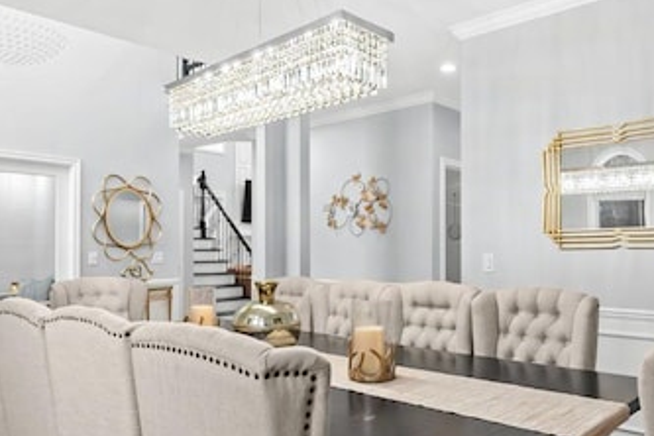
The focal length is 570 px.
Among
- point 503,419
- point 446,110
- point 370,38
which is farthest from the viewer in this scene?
point 446,110

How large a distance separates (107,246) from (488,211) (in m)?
4.20

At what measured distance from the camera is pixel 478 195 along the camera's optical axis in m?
3.75

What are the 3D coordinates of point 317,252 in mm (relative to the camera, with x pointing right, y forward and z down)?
(-82, 6540, 404)

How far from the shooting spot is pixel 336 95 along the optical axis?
279 cm

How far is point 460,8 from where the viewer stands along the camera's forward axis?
3565 mm

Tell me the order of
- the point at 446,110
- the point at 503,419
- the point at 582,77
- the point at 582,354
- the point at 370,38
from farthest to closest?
the point at 446,110, the point at 582,77, the point at 370,38, the point at 582,354, the point at 503,419

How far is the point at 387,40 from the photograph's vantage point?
2.67 meters

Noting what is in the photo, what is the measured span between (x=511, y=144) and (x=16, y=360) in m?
2.88

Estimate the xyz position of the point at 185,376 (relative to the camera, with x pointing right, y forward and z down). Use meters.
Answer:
(-0.27, 1.12, 0.31)

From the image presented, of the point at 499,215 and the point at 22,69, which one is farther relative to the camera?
the point at 22,69

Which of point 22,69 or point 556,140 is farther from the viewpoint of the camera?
point 22,69

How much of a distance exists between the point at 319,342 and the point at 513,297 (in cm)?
94

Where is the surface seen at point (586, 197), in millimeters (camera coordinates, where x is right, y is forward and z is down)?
(1504, 3143, -118)

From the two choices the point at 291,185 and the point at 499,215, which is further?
the point at 291,185

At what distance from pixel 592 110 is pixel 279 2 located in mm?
1972

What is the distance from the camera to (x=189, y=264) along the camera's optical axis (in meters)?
8.92

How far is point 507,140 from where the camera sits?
3586 millimetres

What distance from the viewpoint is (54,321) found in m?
1.62

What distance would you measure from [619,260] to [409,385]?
1818mm

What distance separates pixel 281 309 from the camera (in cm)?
253

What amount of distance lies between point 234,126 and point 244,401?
2.49 meters

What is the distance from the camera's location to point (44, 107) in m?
6.13
